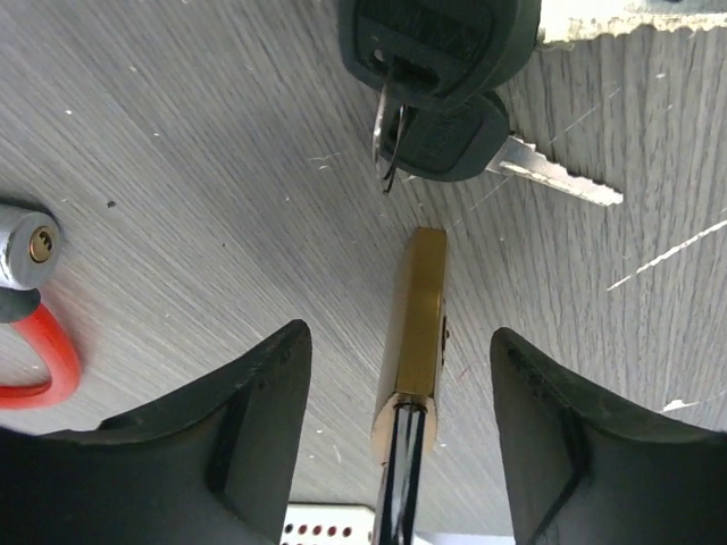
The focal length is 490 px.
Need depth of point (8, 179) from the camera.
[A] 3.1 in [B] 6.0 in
[B] 6.0 in
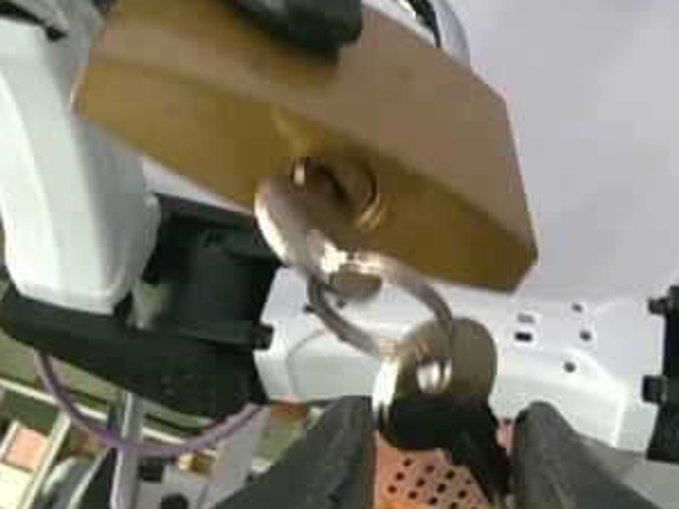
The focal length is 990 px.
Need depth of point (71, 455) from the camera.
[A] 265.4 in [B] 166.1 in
[B] 166.1 in
